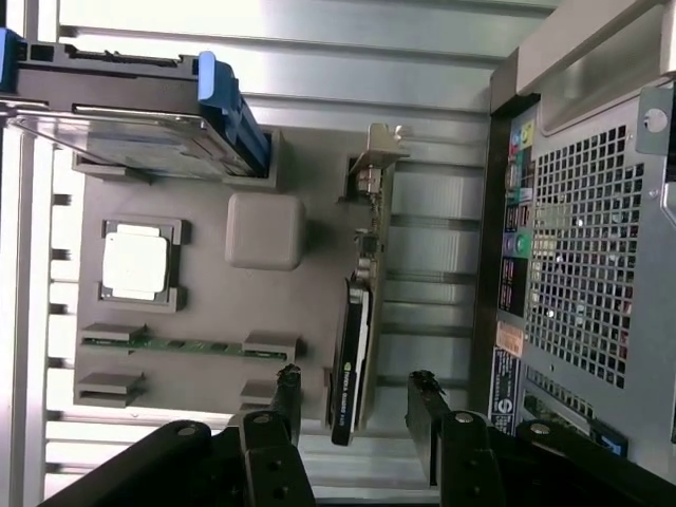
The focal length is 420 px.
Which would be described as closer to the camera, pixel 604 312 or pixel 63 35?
pixel 604 312

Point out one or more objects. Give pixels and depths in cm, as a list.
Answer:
- gpu (351, 348): 22.7 cm
- tray (200, 307): 29.8 cm

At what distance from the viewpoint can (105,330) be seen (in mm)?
276

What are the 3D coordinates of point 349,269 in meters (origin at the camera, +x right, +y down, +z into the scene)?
(0.009, 0.008, 0.301)

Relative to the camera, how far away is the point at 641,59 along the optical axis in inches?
6.58

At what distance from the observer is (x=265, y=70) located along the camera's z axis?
29.9 centimetres

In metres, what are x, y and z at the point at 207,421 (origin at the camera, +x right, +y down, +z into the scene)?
(-0.096, 0.121, 0.306)

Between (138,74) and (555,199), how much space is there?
21.1cm

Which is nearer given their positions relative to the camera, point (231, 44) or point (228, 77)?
point (228, 77)

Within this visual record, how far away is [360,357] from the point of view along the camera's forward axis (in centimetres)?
22.7

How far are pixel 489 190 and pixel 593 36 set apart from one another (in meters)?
0.121

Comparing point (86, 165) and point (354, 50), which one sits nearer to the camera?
point (86, 165)

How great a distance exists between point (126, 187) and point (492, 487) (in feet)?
0.964

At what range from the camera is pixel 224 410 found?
0.982 ft

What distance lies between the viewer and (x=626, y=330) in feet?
0.549

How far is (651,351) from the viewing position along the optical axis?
0.155 m

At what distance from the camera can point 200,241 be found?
295 millimetres

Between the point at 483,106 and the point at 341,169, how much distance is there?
127 mm
